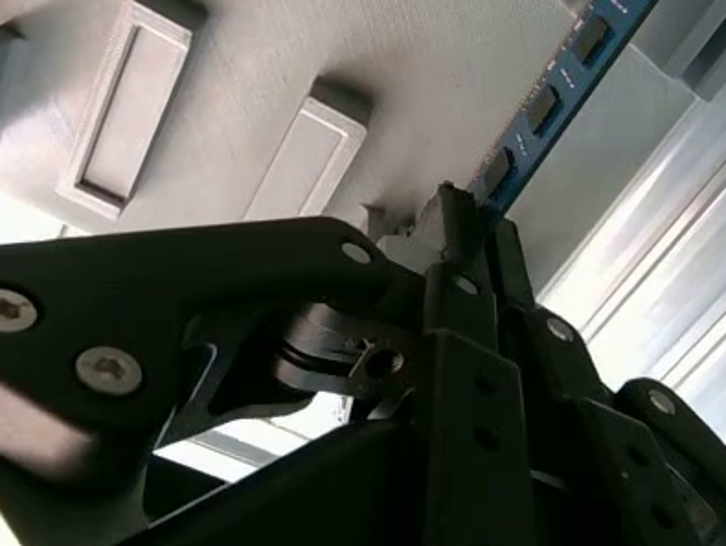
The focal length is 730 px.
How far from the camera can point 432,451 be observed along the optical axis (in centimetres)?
7.9

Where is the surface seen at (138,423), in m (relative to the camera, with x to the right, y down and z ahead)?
(-0.022, 0.015, 0.073)

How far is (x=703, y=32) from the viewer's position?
0.16 meters

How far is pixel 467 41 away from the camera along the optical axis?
0.608ft

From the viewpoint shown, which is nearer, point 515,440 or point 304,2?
point 515,440

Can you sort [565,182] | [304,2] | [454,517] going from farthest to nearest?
[565,182], [304,2], [454,517]

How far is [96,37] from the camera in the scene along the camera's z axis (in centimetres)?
19.0

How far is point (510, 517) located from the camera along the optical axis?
0.07 meters

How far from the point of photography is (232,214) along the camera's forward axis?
0.705 ft

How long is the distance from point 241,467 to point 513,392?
202mm

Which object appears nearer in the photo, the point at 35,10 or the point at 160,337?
the point at 160,337

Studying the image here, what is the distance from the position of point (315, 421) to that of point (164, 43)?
14.5cm

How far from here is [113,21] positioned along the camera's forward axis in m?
0.19

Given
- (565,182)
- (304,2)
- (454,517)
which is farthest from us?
(565,182)

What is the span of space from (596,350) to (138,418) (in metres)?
0.20

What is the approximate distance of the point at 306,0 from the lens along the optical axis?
0.18m

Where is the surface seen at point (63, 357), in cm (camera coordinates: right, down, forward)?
(-3.1, 0.9, 7.6)

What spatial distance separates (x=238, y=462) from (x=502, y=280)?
17.2 cm

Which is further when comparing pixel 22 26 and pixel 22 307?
pixel 22 26

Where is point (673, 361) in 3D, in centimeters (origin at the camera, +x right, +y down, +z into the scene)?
(10.6, 3.0, 24.2)

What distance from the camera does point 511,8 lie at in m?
0.18

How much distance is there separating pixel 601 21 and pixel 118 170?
0.13 m
